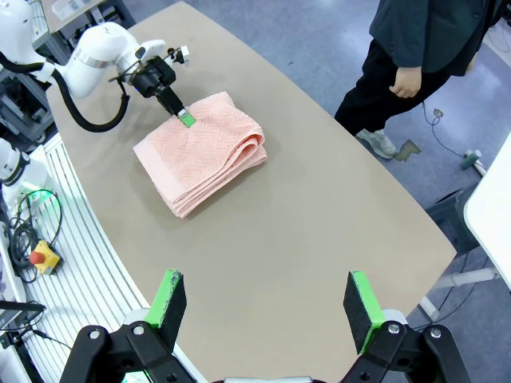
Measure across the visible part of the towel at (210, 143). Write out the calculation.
Real span ≈ 24.2 cm
Edge pixels: (154, 183), (249, 117)
Apparent span = √((249 - 154)² + (183 - 117)²) = 116 px
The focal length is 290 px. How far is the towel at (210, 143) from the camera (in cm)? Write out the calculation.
Depth = focal length × real span / apparent span = 290 × 24.2 / 116 = 60.5 cm
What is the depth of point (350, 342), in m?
0.51
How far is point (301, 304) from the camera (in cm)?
54.0
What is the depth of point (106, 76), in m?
0.77
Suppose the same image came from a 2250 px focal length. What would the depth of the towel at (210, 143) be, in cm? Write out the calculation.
Depth = focal length × real span / apparent span = 2250 × 24.2 / 116 = 469.4 cm
